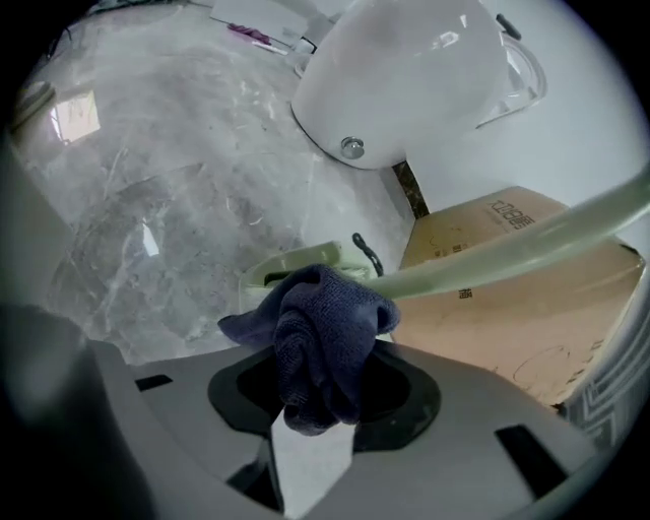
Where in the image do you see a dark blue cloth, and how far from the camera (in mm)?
(319, 335), 69 mm

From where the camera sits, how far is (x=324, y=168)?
329mm

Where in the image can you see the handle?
(528, 244)

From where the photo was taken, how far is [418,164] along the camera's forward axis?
715 millimetres

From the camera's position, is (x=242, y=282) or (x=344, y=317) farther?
(x=242, y=282)

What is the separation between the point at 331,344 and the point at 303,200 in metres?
0.248

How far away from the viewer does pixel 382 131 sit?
10.83 inches

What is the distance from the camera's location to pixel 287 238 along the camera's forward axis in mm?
223

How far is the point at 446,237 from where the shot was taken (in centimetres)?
47.5

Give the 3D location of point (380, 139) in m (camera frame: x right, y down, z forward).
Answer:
(0.129, -0.291, 0.301)

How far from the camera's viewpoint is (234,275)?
161mm

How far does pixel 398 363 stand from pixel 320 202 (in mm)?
286

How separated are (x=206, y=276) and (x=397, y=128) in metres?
0.447

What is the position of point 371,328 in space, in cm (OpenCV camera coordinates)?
(2.2, 3.3, 7.0)

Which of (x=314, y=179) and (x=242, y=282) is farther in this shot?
(x=314, y=179)

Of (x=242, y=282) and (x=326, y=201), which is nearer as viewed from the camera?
(x=242, y=282)

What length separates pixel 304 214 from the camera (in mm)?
255

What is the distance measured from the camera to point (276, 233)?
0.696 feet

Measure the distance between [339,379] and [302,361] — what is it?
20 mm
